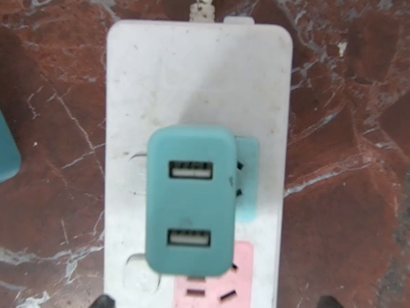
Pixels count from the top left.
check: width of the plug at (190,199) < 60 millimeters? yes
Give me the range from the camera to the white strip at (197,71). It's 129 millimeters away.
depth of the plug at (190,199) 87 millimeters, roughly.
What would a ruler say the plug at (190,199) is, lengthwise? close to 40 millimeters
